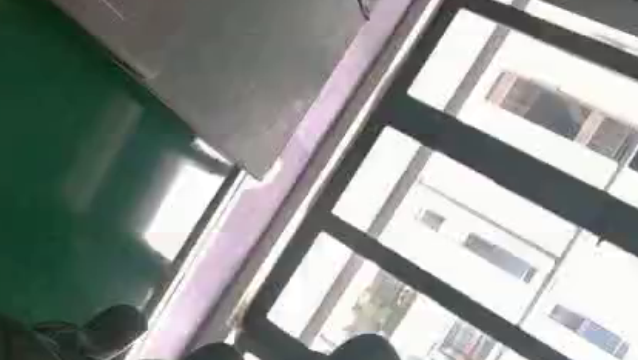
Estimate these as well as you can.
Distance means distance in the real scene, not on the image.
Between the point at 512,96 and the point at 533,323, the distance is 0.91 meters.
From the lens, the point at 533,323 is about 2.74 meters away.
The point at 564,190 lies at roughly 2.75 meters from the camera.
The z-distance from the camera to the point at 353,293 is 2.91 meters.
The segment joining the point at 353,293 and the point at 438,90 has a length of 0.92 meters.
